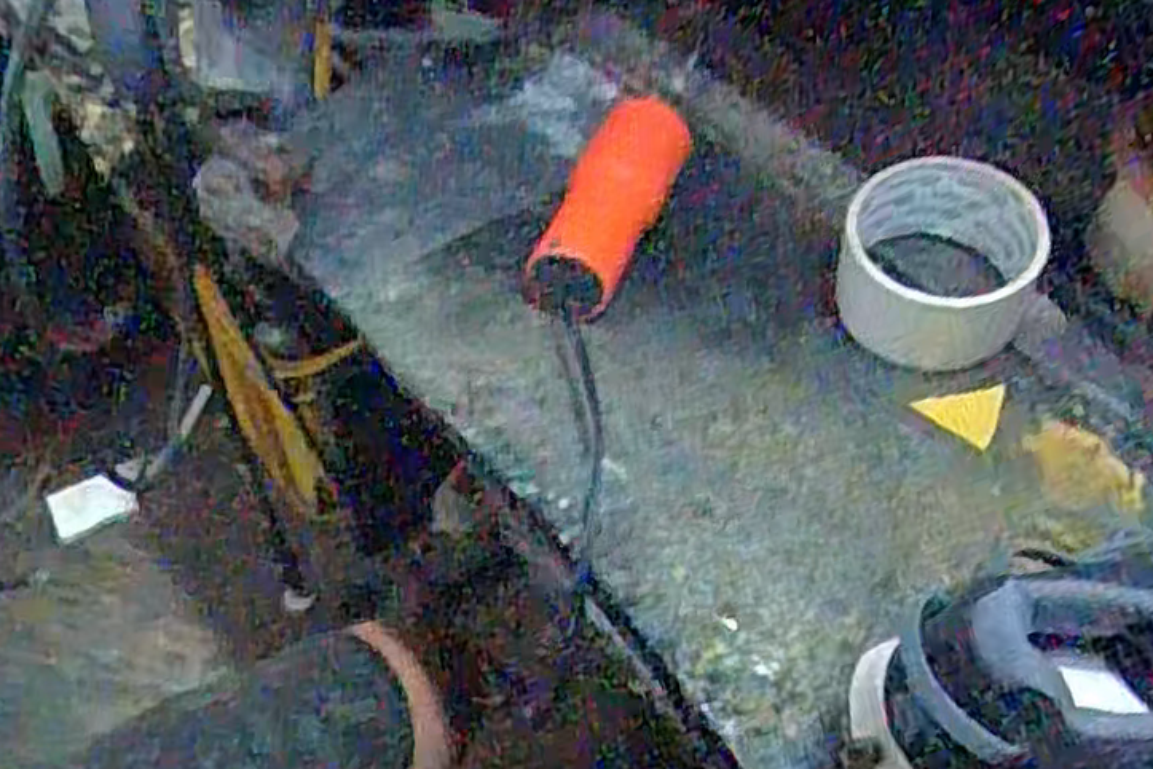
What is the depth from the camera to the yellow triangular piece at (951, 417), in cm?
46.4
